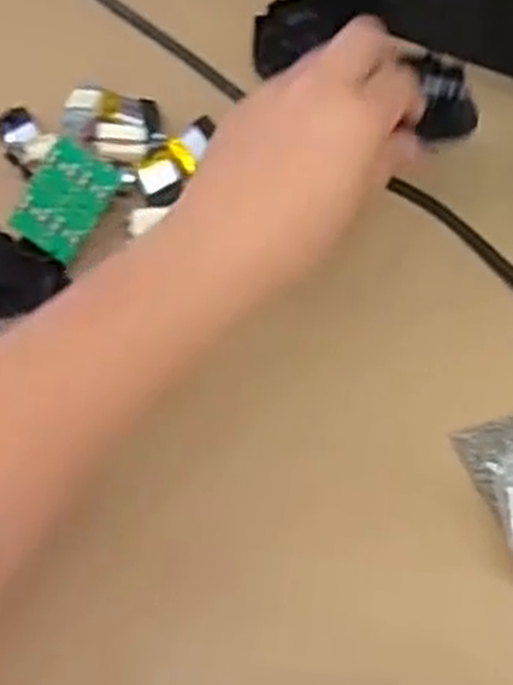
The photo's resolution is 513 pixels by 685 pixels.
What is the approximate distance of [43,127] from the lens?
545 mm

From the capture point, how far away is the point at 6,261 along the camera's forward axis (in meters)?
0.499

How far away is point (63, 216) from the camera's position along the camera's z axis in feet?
1.622

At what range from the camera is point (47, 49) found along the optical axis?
56.8cm

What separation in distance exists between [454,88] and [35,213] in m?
0.214

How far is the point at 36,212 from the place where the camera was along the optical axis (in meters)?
0.498

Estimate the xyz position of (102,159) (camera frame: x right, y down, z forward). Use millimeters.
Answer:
(-77, -91, 515)

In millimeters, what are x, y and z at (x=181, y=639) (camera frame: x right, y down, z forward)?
(-33, 129, 402)

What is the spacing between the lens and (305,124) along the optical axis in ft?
1.308

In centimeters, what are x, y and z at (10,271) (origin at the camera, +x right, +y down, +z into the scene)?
(-12.1, -3.3, 49.8)

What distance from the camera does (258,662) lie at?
40.9cm

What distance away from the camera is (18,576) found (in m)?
0.374

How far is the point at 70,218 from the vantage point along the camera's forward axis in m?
0.494
